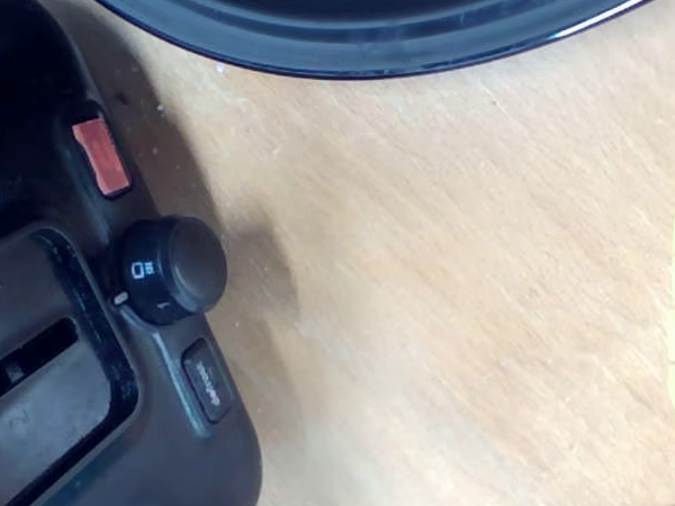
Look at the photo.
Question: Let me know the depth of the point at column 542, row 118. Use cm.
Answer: 27.3 cm

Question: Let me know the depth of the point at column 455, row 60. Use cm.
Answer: 25.0 cm

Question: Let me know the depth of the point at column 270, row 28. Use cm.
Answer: 27.0 cm

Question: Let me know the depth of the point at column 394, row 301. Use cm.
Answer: 31.7 cm

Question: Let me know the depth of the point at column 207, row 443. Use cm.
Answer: 29.9 cm

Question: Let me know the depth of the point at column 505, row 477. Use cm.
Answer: 32.7 cm

